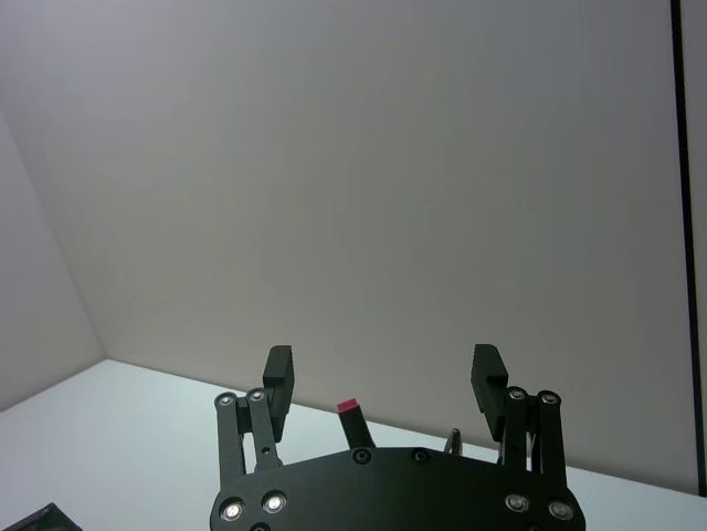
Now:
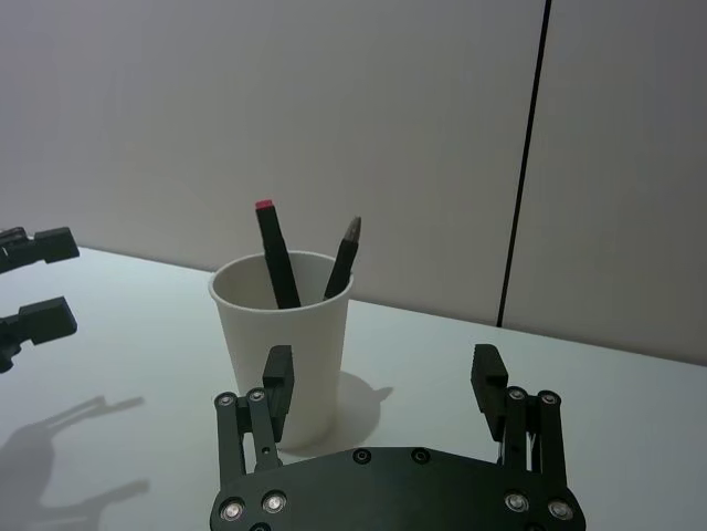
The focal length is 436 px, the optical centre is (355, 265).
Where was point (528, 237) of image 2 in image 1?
out of view
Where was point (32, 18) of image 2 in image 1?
[158, 199]
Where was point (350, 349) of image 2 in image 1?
out of view
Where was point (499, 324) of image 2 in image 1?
[704, 489]
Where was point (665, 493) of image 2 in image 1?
out of view
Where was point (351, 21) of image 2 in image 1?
[427, 149]
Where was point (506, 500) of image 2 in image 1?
on the gripper
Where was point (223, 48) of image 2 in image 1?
[306, 197]
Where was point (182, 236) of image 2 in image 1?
[299, 375]
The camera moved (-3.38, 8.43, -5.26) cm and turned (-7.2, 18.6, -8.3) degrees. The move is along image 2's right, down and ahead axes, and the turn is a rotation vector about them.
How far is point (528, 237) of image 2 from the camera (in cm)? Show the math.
In image 1: out of view, so can't triangulate
Depth: about 40.0 cm
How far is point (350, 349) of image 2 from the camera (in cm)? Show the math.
In image 1: out of view, so can't triangulate
Depth: about 40.1 cm
